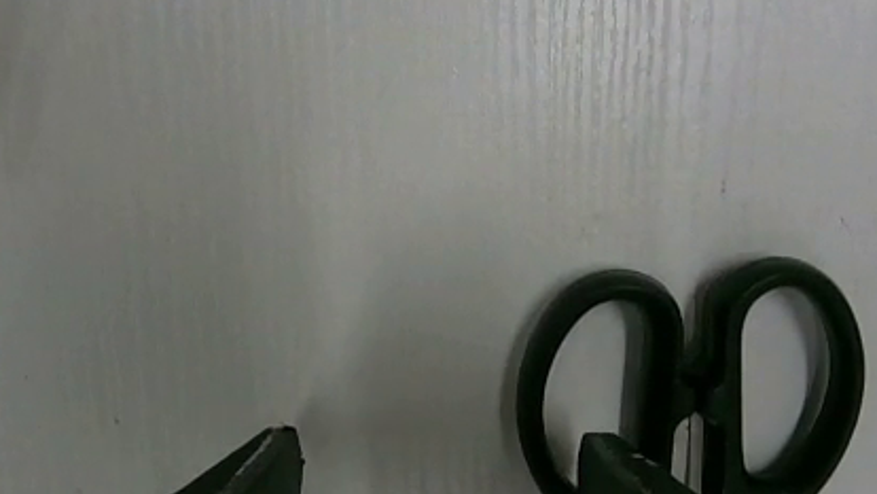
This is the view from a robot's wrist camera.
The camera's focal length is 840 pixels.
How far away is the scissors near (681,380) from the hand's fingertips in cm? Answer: Something like 4.7 centimeters.
